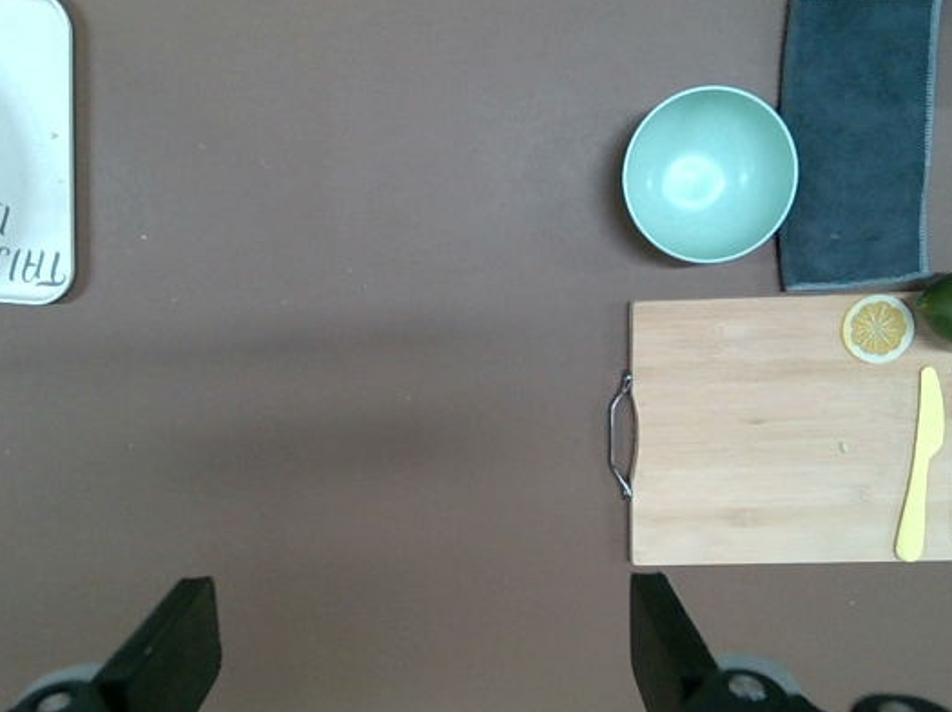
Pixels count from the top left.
[request] Suppose the picture is rotated 270 degrees counterclockwise. Is the cutting board at column 777, row 441 then in the top or bottom half?
[reply] bottom
[request] Assuming grippers parked at each side edge of the image and the closer one picks things up, will the right gripper pick up the cutting board at column 777, row 441?
[reply] yes
